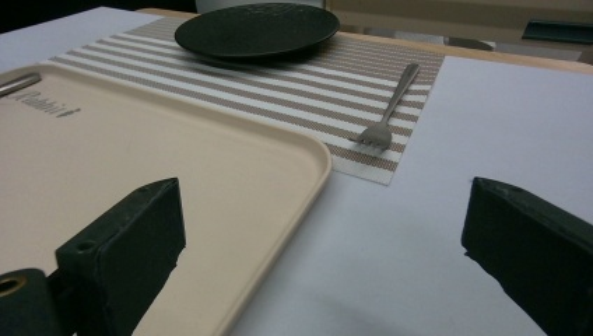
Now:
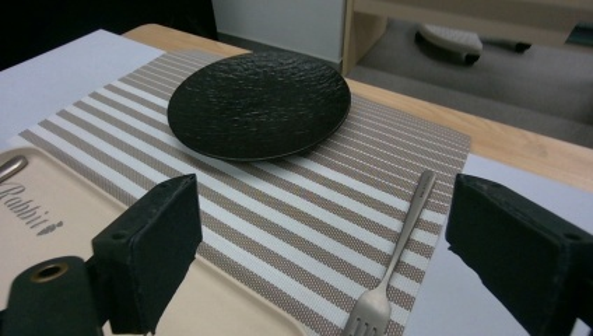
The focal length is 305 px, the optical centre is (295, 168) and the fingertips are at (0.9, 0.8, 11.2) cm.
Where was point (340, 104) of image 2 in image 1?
[329, 26]
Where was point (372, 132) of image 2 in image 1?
[359, 49]
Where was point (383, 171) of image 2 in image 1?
[373, 67]
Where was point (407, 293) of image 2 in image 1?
[404, 127]
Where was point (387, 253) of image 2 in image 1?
[383, 108]
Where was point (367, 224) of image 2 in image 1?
[362, 95]
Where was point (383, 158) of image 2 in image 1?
[371, 61]
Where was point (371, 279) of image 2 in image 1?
[371, 122]
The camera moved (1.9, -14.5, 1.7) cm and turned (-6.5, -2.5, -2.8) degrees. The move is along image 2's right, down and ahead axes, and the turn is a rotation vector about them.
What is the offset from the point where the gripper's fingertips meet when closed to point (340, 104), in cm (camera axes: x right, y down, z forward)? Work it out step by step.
In image 1: (329, 26)
Lens distortion: small
Without the rotation = (329, 26) rotated by (6.5, 2.5, 2.8) degrees = (353, -17)
Disparity in y = -17 − 104 = -121 px
Pixels from centre = -17 − 168 = -185 px
Depth = (focal length × move down − pixels from centre × move ahead) ÷ disparity = (305 × (-14.5) − (-185) × 1.7) ÷ (-121) = (-4422.5 − (-314.5)) ÷ (-121) = -4108 ÷ (-121) = 34.0 cm
Right of the camera = (x − centre x) × depth ÷ focal length = (340 − 295) × 34.0 ÷ 305 = 5.0 cm
Down from the camera = (y − centre y) × depth ÷ focal length = (104 − 168) × 34.0 ÷ 305 = -7.1 cm
Offset = (right, down, depth) − fingertips = (5.0, -7.1, 34.0) − (0.9, 0.8, 11.2) = (4.1, -7.9, 22.8) cm
Between the fingers? no
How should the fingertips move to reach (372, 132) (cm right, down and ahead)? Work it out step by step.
In image 1: (359, 49)
Lens distortion: small
Without the rotation = (359, 49) rotated by (6.5, 2.5, 2.8) degrees = (384, 9)
Disparity in y = 9 − 132 = -123 px
Pixels from centre = 9 − 168 = -159 px
Depth = (focal length × move down − pixels from centre × move ahead) ÷ disparity = (305 × (-14.5) − (-159) × 1.7) ÷ (-123) = (-4422.5 − (-270.3)) ÷ (-123) = -4152.2 ÷ (-123) = 33.8 cm
Right of the camera = (x − centre x) × depth ÷ focal length = (372 − 295) × 33.8 ÷ 305 = 8.5 cm
Down from the camera = (y − centre y) × depth ÷ focal length = (132 − 168) × 33.8 ÷ 305 = -4.0 cm
Offset = (right, down, depth) − fingertips = (8.5, -4.0, 33.8) − (0.9, 0.8, 11.2) = (7.6, -4.8, 22.6) cm
Between the fingers? no
